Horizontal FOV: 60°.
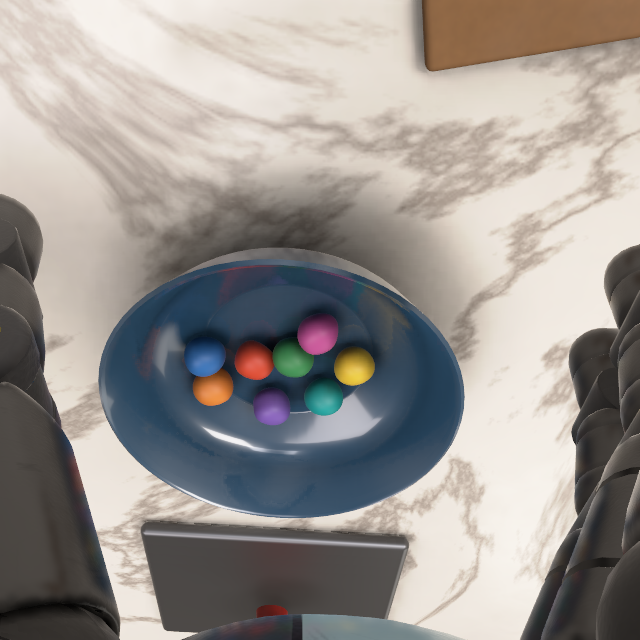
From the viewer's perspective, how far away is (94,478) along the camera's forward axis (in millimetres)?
419

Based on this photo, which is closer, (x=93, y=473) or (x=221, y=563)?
(x=93, y=473)

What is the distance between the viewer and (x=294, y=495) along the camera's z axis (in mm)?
353

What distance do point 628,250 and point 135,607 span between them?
0.561 meters

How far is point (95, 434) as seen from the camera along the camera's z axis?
0.388m

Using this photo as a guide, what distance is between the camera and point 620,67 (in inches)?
9.29

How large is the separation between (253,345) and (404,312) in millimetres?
87

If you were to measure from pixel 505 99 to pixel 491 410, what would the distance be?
0.657 feet

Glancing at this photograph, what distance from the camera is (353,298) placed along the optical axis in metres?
0.299

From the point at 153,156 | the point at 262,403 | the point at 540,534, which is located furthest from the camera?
the point at 540,534

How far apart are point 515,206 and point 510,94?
0.182ft

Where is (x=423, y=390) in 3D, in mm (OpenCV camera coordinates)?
(60, 41, 318)

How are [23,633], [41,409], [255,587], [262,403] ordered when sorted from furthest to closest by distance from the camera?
[255,587] > [262,403] > [41,409] > [23,633]

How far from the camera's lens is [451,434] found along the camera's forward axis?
0.975 feet

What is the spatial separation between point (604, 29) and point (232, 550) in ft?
1.401

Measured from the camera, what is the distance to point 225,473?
0.351 meters

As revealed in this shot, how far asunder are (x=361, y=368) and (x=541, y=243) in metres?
0.116

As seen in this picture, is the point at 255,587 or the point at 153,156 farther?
the point at 255,587

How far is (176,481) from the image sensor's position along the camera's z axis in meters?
0.332

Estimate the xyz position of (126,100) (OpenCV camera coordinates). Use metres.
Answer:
(-0.087, -0.099, 0.249)

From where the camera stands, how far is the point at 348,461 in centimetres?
35.5

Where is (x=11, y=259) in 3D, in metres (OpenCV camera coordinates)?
(-0.071, -0.014, 0.127)

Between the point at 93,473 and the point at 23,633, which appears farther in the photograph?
the point at 93,473
